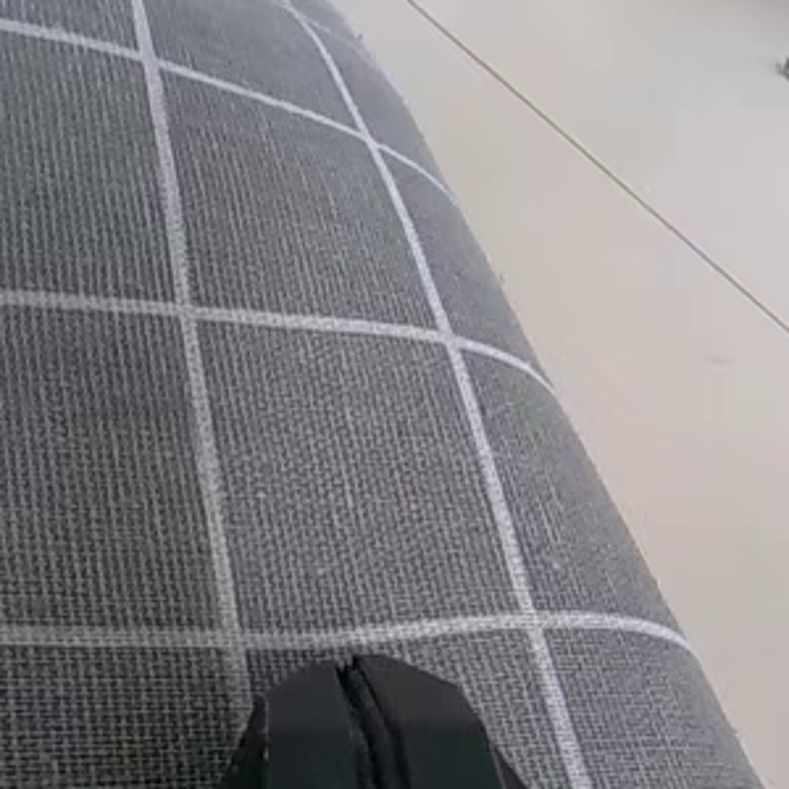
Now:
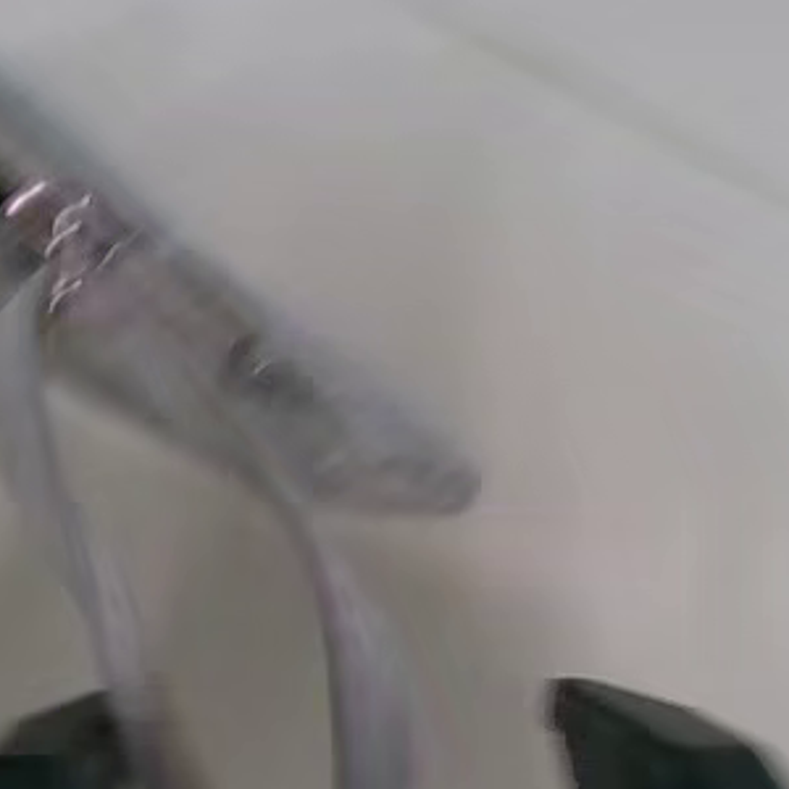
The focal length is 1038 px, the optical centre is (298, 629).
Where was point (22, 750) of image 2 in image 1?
on the gripper
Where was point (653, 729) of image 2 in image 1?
on the gripper
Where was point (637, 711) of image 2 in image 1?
on the gripper
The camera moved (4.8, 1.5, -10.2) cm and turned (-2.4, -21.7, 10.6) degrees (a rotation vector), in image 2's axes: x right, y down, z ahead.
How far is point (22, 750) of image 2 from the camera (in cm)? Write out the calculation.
Match in image 1: it moves with the camera, so can't triangulate
Depth by eye ≈ 8.2 cm
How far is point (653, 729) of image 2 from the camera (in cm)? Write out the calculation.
Match in image 1: it moves with the camera, so can't triangulate
Depth by eye ≈ 8.3 cm
